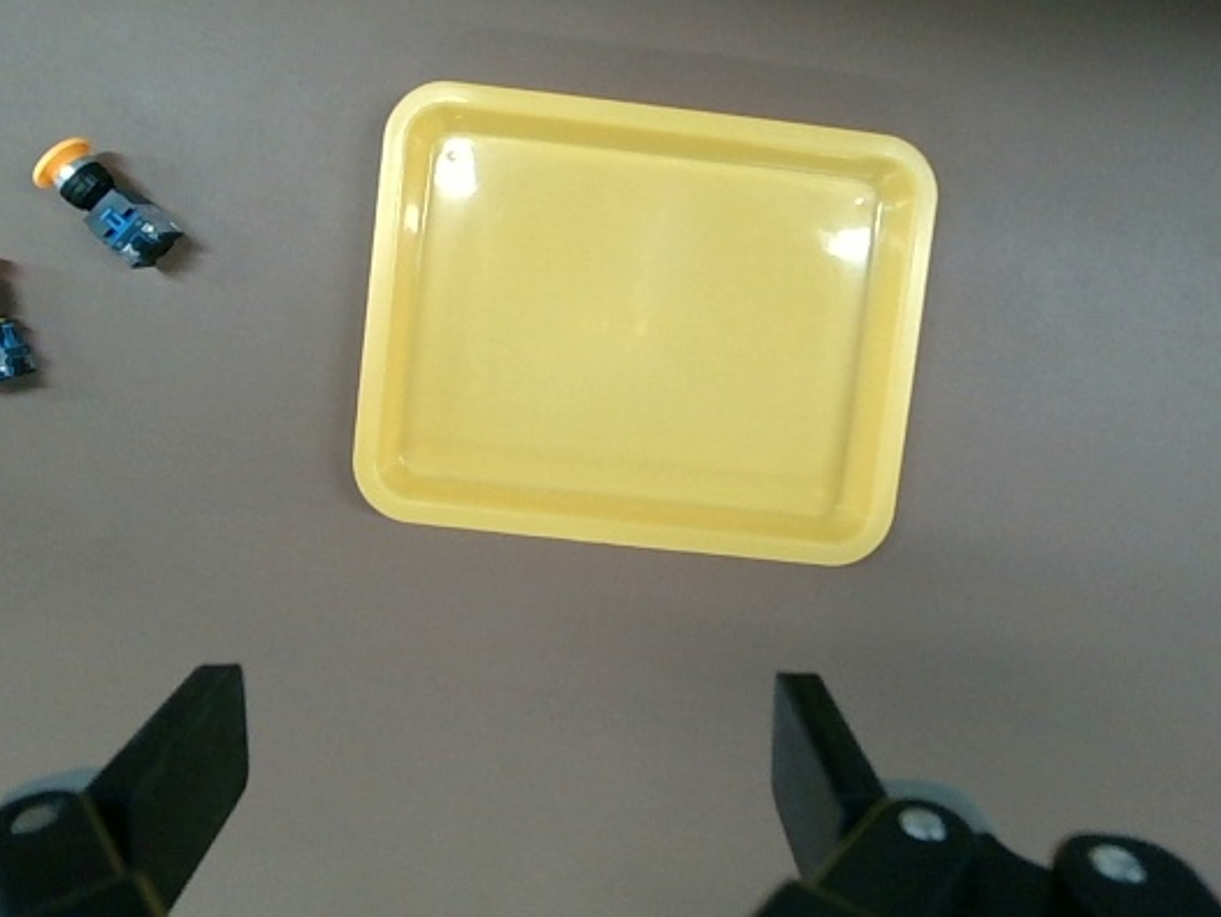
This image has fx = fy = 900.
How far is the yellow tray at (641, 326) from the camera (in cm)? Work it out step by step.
True size ≈ 34.1 cm
Edges: (368, 295), (915, 356)
Size in pixels = √((915 − 368)² + (356 − 295)²) = 550 px
Depth = focal length × true size ÷ size in pixels = 900 × 34.1 ÷ 550 = 55.8 cm
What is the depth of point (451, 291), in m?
0.567
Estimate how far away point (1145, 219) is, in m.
0.575
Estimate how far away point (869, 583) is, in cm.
58.5
